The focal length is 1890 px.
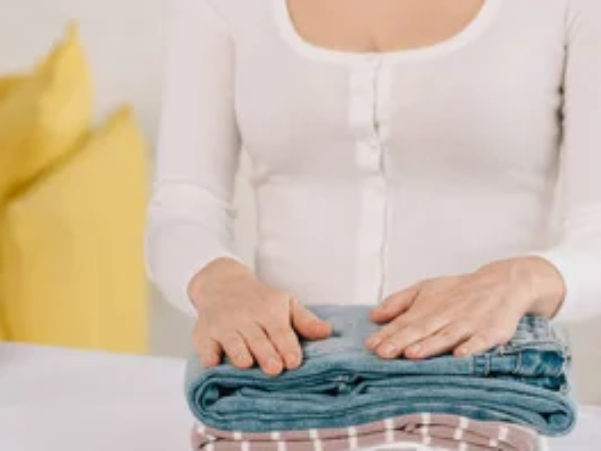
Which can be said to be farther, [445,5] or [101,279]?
[101,279]

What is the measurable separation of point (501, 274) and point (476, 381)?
16cm

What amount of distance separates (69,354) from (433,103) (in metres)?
0.38

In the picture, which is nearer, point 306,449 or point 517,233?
point 306,449

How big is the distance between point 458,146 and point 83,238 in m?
1.71

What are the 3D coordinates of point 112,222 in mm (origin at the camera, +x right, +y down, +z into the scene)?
(-340, -6, 3409)

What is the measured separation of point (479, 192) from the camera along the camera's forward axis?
1.65 metres

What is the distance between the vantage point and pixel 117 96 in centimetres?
420

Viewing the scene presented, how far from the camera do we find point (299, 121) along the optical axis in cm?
164

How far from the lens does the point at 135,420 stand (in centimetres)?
142

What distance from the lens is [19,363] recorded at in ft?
5.29

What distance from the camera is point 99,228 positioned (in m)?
3.33

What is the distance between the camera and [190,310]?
1538 mm

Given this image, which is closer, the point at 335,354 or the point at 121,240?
the point at 335,354

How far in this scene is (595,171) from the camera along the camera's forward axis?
157cm

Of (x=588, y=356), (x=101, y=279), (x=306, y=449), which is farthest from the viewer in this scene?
(x=588, y=356)

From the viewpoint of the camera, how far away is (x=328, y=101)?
1.63 m

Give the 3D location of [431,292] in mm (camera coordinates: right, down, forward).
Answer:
(93, 48, 1349)

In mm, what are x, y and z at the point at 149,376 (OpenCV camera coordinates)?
(-125, 125, 1555)

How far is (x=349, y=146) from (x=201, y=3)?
19 cm

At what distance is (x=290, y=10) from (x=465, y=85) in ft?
0.60

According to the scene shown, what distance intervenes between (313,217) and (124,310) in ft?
6.02

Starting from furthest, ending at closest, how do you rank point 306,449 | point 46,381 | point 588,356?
point 588,356 → point 46,381 → point 306,449
